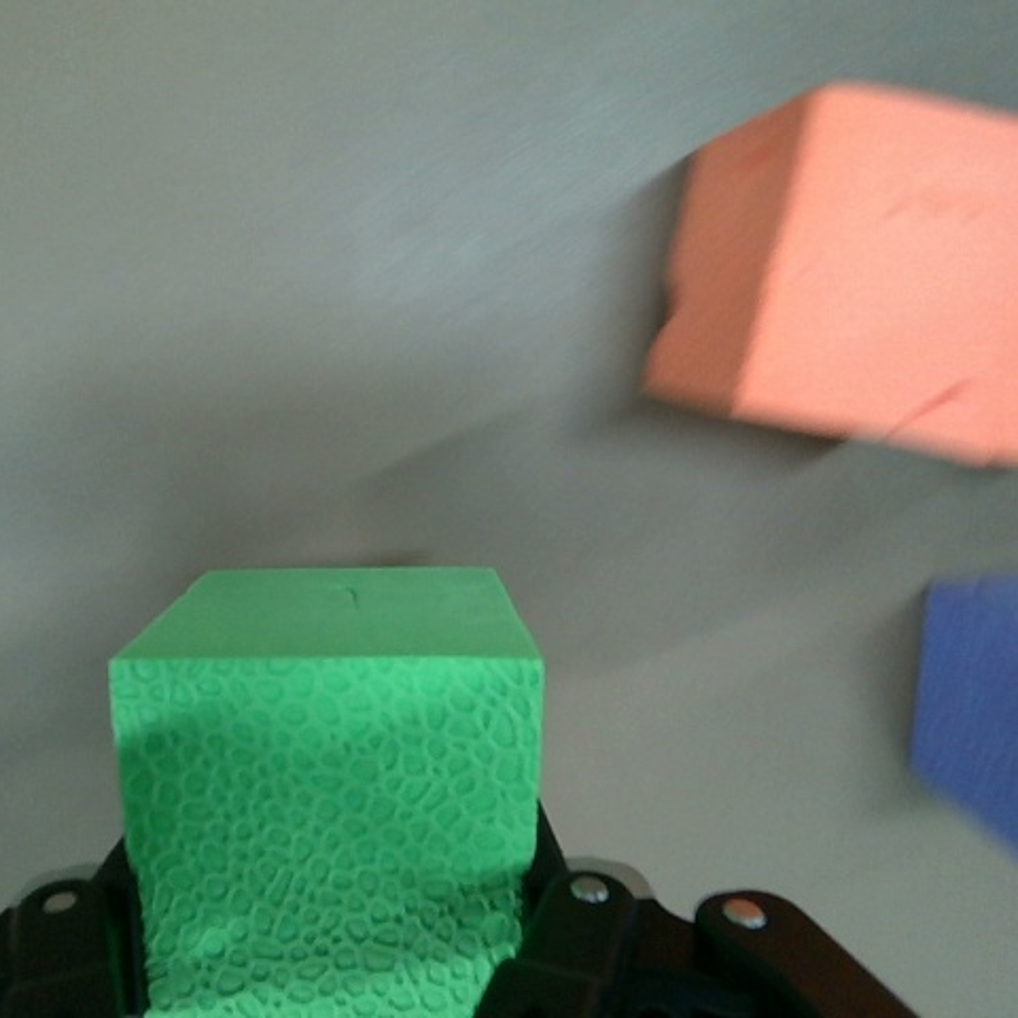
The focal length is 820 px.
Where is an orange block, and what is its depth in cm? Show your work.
Pixel: (862, 266)
Edge pixels: (840, 437), (911, 92)
Size in pixels = √((911 − 840)² + (437 − 92)²) = 352 px
Real size ≈ 6.3 cm
Depth = focal length × real size / size in pixels = 820 × 6.3 / 352 = 14.7 cm
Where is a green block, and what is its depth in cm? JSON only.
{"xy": [325, 783], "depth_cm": 11.4}
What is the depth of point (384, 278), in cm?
20.3
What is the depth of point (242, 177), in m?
0.197
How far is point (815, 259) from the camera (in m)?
0.152
